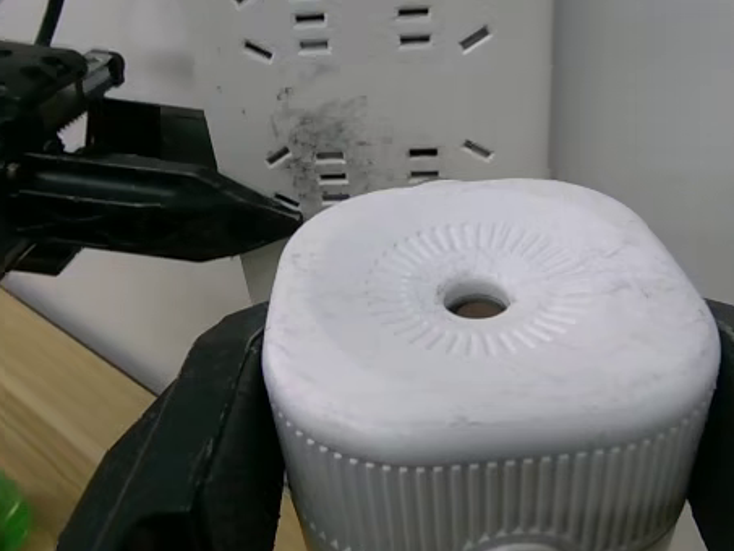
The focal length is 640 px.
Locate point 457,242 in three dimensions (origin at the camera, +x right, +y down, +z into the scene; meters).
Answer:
(0.014, -0.005, 0.094)

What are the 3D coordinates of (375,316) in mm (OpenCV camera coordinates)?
(1, 5, 79)

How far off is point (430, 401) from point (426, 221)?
0.128ft

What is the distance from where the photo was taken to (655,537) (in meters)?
0.08

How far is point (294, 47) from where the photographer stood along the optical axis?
0.15m

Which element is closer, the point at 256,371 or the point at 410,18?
the point at 256,371

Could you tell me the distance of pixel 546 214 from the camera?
0.10m

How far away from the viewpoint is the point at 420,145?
15.8 cm

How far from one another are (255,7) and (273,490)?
0.11m

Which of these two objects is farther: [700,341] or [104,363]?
[104,363]

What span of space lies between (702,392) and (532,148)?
99 mm

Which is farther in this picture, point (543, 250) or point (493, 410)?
point (543, 250)

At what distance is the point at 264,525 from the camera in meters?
0.08

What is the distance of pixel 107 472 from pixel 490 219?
62mm

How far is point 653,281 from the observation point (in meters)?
0.08

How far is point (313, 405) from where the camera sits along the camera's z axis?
6.9 cm

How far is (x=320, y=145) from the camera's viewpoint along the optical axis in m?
0.16

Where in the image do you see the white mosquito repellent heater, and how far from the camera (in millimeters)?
(483,328), 76 millimeters
